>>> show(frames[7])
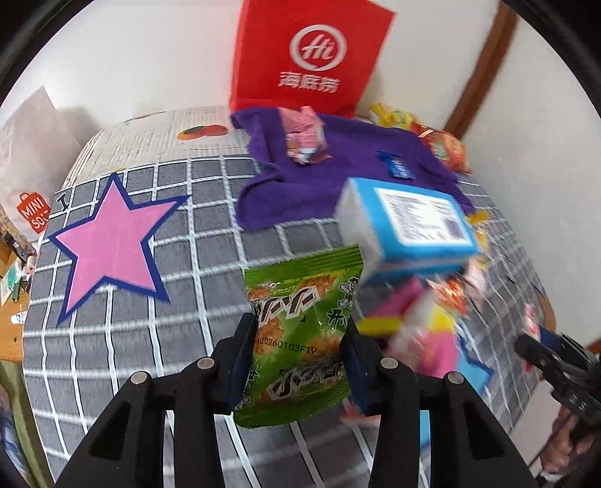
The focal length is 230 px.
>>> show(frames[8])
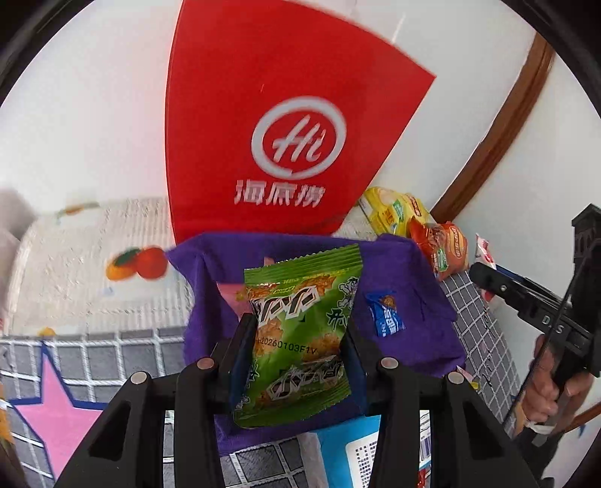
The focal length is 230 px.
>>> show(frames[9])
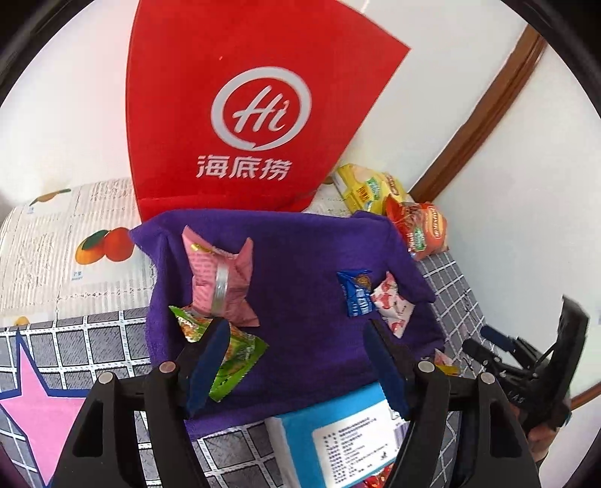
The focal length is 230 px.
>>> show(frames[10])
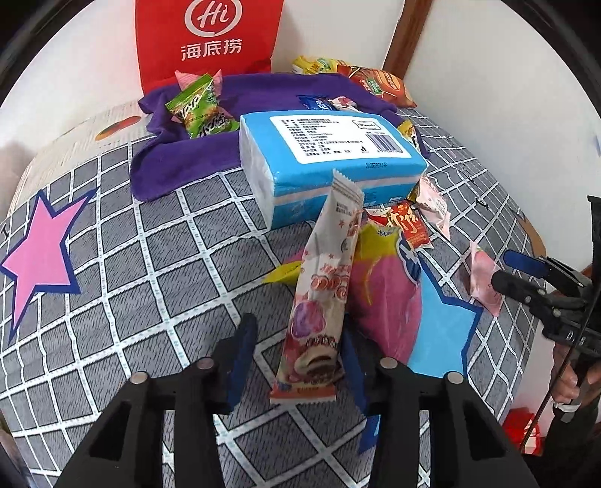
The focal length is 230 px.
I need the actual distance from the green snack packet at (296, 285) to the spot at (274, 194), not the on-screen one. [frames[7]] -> approximately 13.1cm
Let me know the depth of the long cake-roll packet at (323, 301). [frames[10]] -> approximately 9.6cm
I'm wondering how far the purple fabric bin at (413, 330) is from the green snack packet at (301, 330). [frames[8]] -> approximately 26.5cm
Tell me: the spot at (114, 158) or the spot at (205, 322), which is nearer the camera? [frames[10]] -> the spot at (205, 322)
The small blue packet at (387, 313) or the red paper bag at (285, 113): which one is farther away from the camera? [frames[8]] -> the small blue packet
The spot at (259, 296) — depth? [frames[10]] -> approximately 14.8cm
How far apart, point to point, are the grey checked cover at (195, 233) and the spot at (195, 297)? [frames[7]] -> approximately 6.5cm
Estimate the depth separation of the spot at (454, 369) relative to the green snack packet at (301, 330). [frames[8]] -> approximately 14.1cm
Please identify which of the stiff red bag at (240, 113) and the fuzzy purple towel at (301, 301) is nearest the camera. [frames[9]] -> the stiff red bag
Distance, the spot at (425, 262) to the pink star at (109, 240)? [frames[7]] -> approximately 31.1cm
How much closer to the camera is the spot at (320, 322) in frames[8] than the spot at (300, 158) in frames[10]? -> 4.7cm
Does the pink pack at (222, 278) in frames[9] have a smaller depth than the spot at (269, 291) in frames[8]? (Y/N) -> N
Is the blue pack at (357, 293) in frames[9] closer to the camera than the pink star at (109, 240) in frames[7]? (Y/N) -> N
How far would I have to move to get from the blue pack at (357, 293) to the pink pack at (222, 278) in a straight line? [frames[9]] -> approximately 16.9cm
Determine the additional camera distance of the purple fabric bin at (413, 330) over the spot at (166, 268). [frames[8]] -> approximately 5.1cm
